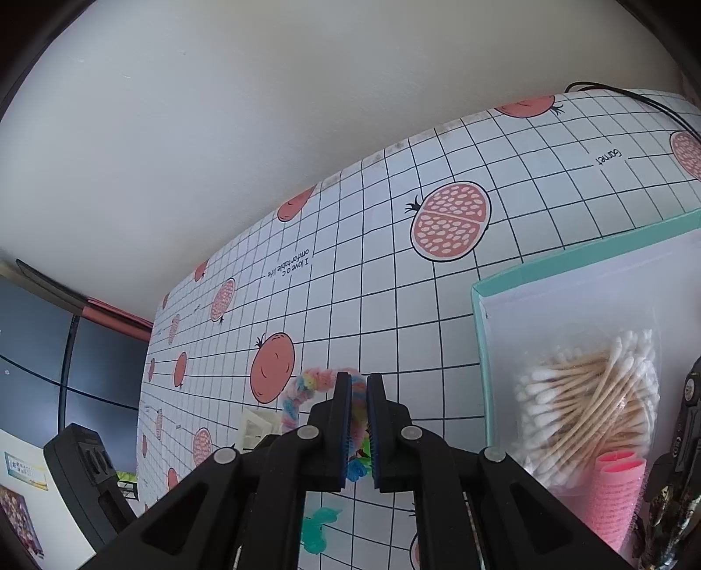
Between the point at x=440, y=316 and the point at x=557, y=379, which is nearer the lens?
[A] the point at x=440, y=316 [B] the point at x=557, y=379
B

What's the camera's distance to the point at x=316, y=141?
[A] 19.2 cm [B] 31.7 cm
B

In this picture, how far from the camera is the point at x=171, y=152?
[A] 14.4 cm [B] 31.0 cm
B

